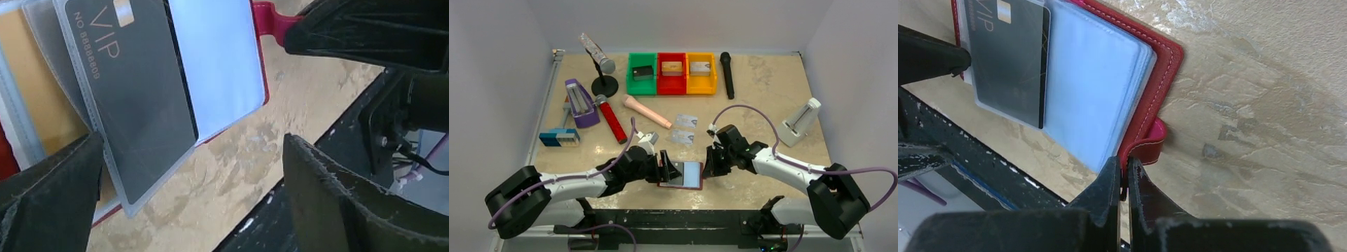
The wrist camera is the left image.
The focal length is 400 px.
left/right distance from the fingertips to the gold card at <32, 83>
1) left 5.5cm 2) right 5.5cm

1)

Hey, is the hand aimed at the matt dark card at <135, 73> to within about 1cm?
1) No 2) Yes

1)

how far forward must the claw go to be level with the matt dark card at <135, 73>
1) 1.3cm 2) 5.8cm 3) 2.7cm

3)

